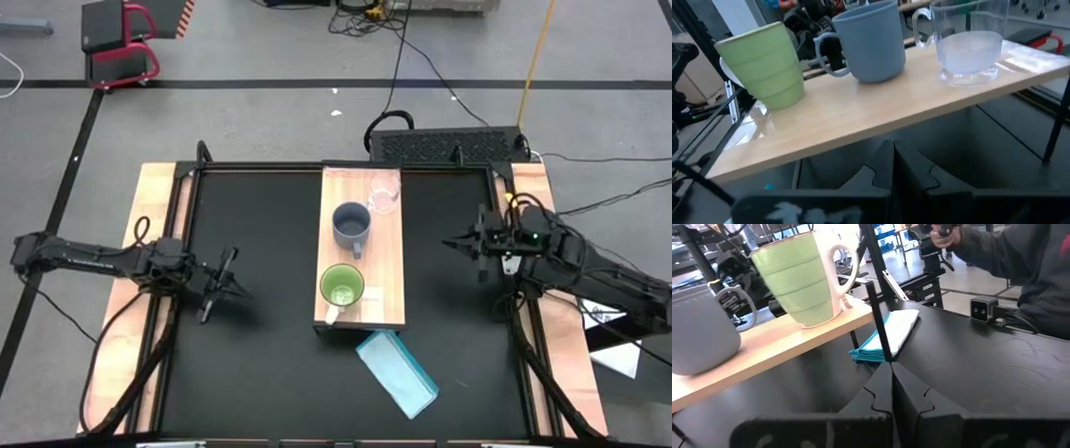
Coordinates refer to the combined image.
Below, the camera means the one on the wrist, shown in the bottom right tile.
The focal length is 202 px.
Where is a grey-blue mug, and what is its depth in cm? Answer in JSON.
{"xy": [700, 330], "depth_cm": 22.5}
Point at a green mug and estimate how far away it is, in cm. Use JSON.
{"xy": [799, 281], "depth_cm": 22.3}
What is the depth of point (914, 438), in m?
0.065
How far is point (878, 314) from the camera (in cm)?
24.3
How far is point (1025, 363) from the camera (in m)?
0.292
